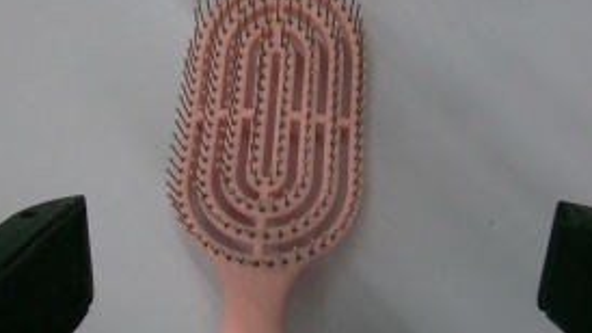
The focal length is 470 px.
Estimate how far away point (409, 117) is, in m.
0.189
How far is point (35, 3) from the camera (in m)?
0.215
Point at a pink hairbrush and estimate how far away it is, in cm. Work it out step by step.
Pixel: (266, 161)
Edges: (171, 189), (359, 194)
Span in pixels = √((359 - 171)² + (194 - 189)²) = 188 px
Actual span ≈ 7.0 cm
Depth = focal length × actual span / span in pixels = 470 × 7.0 / 188 = 17.5 cm
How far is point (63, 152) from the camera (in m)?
0.194
